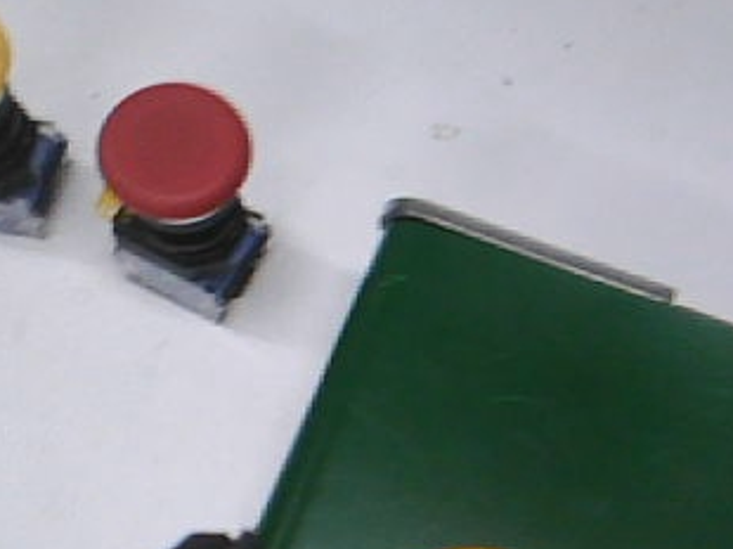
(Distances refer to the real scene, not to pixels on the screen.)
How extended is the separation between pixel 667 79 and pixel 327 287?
141 millimetres

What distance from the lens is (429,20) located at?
0.411 metres

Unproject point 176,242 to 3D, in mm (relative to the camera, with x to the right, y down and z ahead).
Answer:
(-52, -9, 331)

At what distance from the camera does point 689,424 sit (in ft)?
0.926

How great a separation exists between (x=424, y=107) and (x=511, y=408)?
145 millimetres

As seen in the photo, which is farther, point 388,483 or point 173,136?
point 173,136

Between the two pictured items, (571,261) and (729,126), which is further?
(729,126)

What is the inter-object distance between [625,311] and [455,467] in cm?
6.1

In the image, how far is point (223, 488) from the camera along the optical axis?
0.348 metres

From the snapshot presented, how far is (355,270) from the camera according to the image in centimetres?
37.5

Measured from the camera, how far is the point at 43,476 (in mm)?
350

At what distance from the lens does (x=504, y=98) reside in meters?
0.398

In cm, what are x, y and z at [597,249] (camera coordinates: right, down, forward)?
(7.5, -0.8, 37.6)

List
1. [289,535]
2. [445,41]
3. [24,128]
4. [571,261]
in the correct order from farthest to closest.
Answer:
[445,41]
[24,128]
[571,261]
[289,535]

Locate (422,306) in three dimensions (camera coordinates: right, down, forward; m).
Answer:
(0.014, 0.008, 0.295)

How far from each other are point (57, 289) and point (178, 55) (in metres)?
0.090

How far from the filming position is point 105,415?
14.06 inches

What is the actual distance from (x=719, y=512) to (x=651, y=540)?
19 mm

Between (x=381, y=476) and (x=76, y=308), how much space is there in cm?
13.5

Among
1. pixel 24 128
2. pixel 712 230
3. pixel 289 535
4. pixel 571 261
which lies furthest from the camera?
pixel 712 230

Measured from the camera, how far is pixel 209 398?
1.179 feet

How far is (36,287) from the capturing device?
373mm

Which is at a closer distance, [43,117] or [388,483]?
[388,483]
